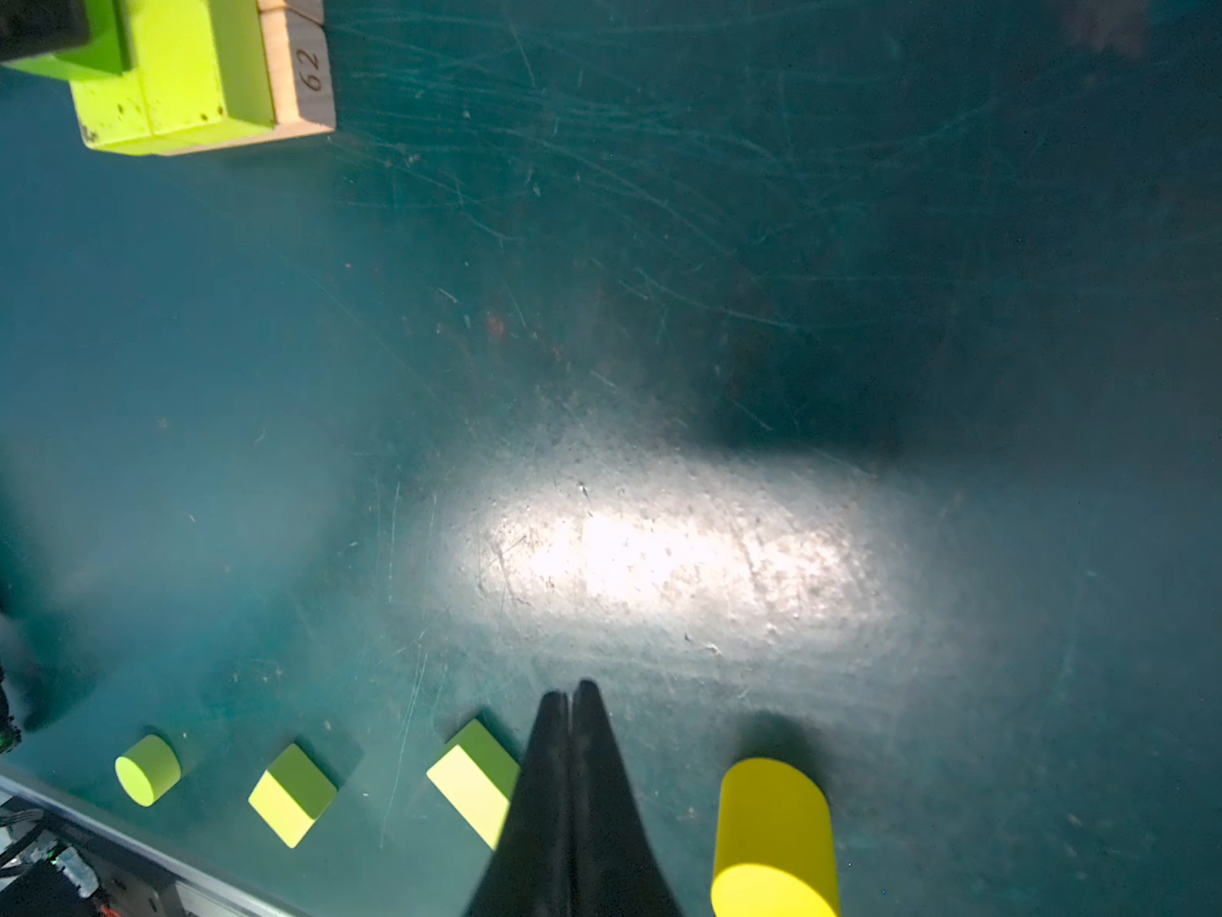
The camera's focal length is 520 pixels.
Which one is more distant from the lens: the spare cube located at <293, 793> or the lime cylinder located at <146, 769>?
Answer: The lime cylinder.
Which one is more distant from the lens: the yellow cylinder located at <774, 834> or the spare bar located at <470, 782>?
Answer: The spare bar.
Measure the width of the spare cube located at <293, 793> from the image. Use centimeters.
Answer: 3.3 centimeters.
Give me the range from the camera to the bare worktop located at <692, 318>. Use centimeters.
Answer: 12.8 centimeters.
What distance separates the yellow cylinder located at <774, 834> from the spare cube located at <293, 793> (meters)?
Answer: 0.204 meters.
